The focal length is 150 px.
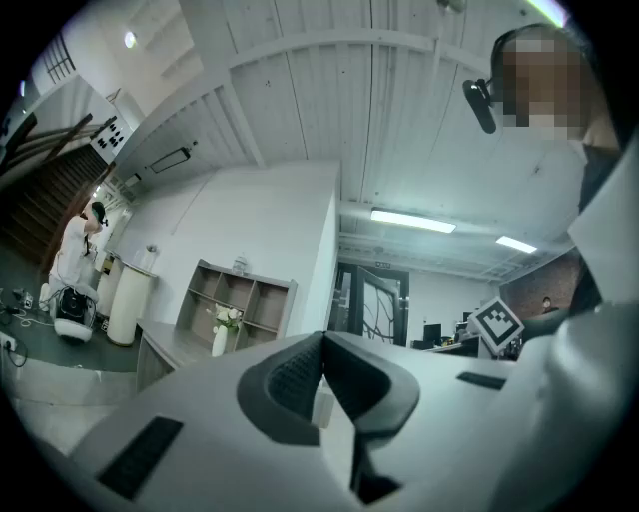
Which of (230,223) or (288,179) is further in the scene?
(288,179)

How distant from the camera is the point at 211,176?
6.458 ft

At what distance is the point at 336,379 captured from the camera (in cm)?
8.7

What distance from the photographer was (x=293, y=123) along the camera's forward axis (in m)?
1.338

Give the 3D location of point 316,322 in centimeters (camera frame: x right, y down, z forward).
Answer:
(-3.1, 62.0, 133.7)

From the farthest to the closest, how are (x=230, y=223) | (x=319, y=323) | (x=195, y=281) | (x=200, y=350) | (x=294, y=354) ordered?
(x=319, y=323)
(x=230, y=223)
(x=195, y=281)
(x=200, y=350)
(x=294, y=354)

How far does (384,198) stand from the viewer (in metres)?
2.028

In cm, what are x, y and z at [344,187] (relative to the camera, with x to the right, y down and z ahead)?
(36.6, -98.4, 202.7)

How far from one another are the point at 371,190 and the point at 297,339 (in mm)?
2247

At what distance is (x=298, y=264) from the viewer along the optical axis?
1.111 m

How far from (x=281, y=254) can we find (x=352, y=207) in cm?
154.8

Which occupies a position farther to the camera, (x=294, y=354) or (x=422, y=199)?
(x=422, y=199)

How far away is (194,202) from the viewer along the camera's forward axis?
1712mm

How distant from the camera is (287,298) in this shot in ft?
2.879

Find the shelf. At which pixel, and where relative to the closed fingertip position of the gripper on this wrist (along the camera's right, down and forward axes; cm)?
(263, 311), offset (-40.2, 33.5, 87.3)

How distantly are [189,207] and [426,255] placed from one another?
434.1 centimetres

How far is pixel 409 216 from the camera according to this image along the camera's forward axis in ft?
5.440

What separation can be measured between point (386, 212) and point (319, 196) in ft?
2.844
